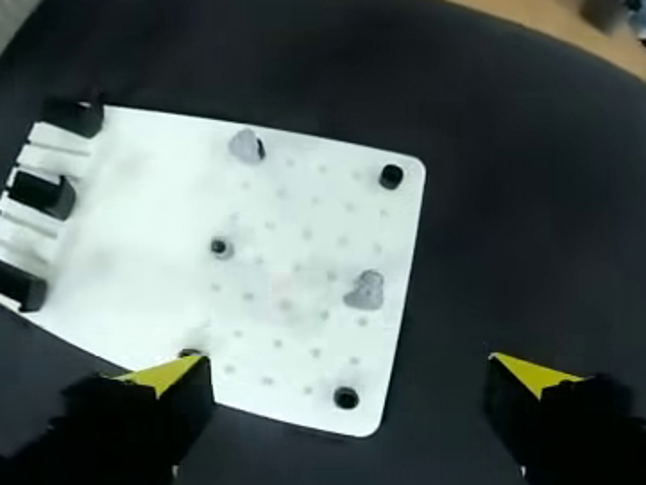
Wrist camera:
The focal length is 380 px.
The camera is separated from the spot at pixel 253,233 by 20.6 cm.
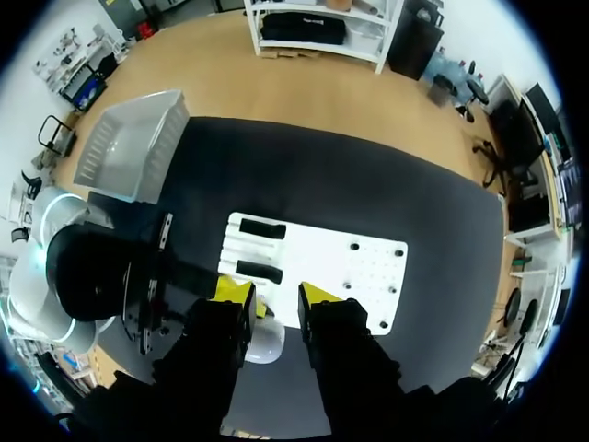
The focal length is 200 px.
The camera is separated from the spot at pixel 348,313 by 8.2 cm.
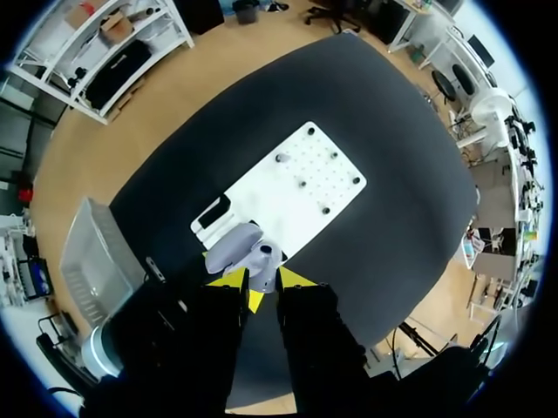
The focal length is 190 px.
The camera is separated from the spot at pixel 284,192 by 31.2 cm.
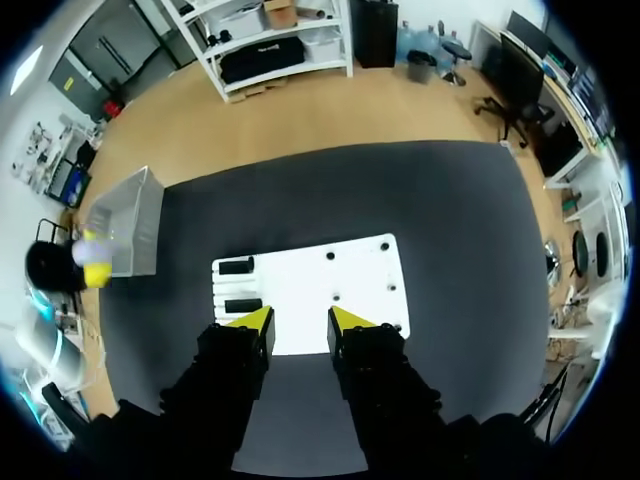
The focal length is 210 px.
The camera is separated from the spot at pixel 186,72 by 213.8 cm.
